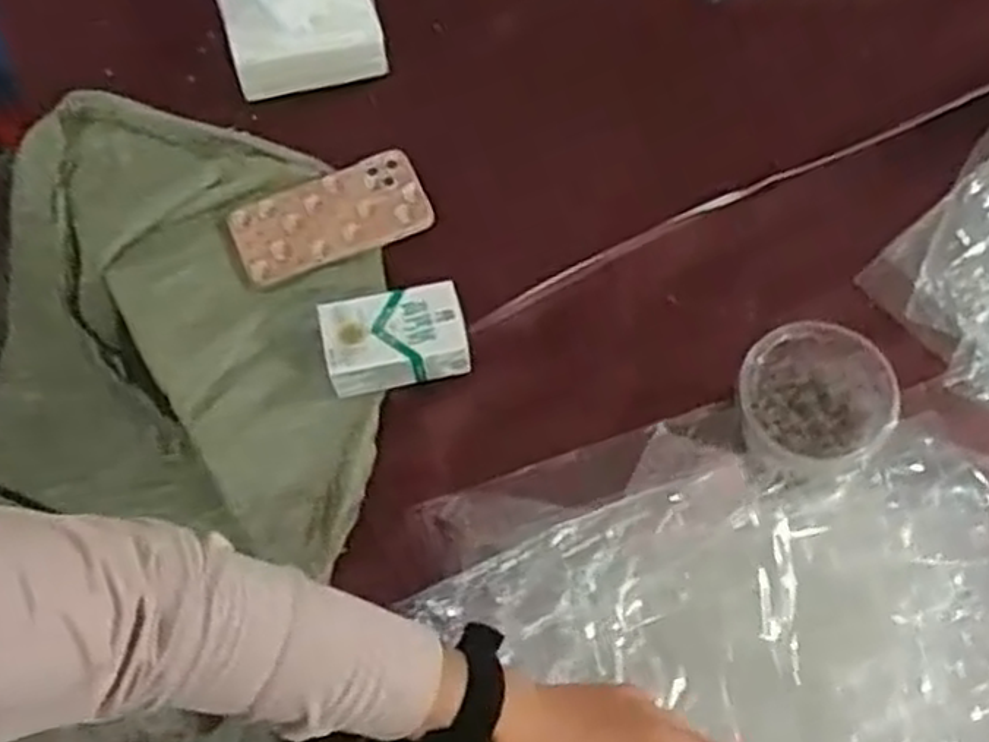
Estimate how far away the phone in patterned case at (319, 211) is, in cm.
85.4
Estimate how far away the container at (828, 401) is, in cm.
75.7
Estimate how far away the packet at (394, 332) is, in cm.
80.0
